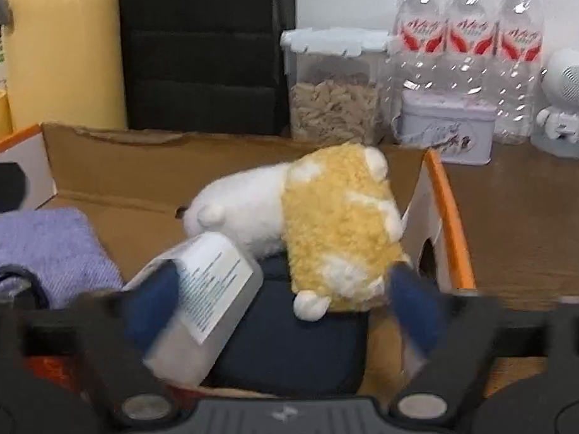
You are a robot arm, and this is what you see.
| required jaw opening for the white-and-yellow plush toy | 5.6 cm |
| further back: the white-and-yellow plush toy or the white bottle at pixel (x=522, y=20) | the white bottle |
